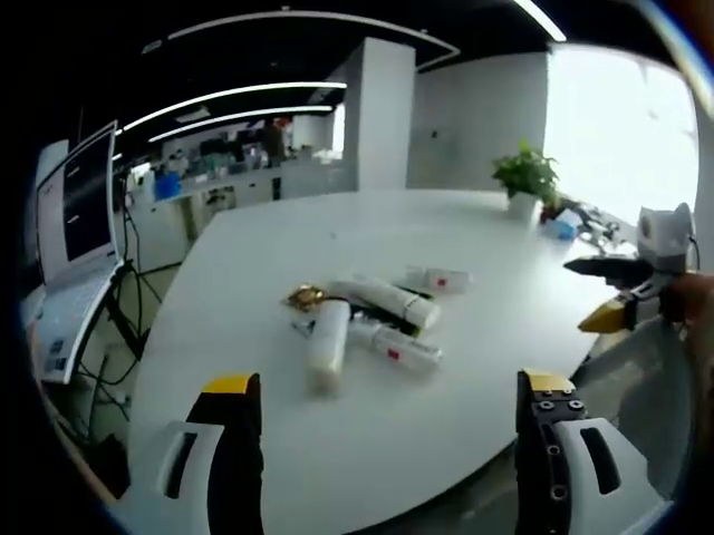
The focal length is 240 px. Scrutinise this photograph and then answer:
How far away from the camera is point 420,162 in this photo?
3.215 meters

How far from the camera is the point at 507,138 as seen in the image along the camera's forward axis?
2.018 meters

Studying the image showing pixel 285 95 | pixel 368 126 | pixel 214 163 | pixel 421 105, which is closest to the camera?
pixel 368 126

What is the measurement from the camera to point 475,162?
2487 mm

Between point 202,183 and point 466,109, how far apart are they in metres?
3.390

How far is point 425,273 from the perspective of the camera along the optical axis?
0.421 metres

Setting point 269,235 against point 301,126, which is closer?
point 269,235

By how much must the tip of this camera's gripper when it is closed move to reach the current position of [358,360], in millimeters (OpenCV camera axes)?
(-23, 57, 157)

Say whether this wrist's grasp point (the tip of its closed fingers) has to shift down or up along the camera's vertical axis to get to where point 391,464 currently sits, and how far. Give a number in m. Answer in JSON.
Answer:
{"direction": "down", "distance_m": 0.126}

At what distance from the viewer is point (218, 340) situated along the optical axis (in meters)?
0.283

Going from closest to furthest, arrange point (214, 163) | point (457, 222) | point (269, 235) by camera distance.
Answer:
point (269, 235)
point (457, 222)
point (214, 163)

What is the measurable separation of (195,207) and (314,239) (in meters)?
2.842

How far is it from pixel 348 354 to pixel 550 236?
916mm

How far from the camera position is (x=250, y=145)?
368.1 cm

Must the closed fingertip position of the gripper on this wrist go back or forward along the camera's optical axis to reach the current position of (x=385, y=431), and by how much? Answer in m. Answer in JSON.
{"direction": "forward", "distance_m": 0.075}

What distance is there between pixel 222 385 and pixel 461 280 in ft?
1.305

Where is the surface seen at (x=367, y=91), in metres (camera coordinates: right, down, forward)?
(-0.135, -2.072, 2.100)

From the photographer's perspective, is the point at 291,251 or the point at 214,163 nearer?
the point at 291,251

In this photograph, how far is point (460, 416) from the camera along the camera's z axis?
0.212 metres

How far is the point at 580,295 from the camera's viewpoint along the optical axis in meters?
0.410

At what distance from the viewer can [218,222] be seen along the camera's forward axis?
76.6 centimetres

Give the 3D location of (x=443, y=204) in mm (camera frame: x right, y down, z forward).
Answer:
(294, -322, 1029)

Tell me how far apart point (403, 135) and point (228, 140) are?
3640mm

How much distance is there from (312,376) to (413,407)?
4.46 inches

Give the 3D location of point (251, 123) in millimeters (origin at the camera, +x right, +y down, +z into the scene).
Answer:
(-2917, -3454, 3998)

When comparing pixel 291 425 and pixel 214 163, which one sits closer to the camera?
pixel 291 425

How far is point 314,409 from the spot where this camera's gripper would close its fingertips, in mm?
148
